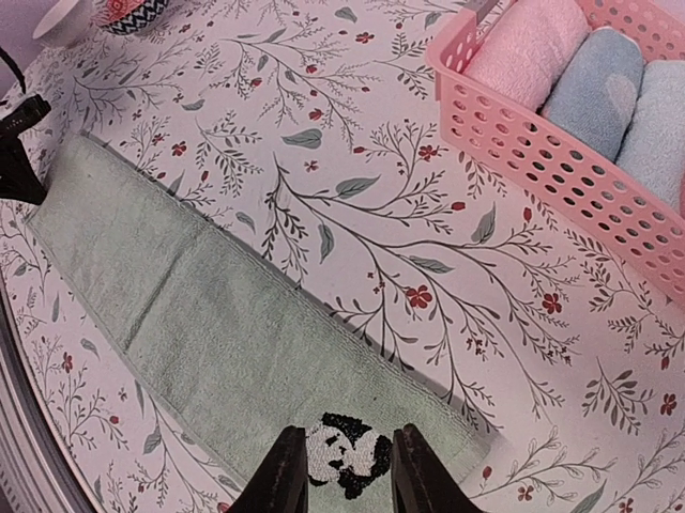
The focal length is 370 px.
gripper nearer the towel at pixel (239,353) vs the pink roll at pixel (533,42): The towel.
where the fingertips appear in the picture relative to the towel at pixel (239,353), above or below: Below.
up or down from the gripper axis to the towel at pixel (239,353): Down.
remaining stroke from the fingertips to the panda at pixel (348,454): 0.069 m.
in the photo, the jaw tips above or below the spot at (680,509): Above.
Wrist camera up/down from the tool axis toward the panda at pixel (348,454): Down.
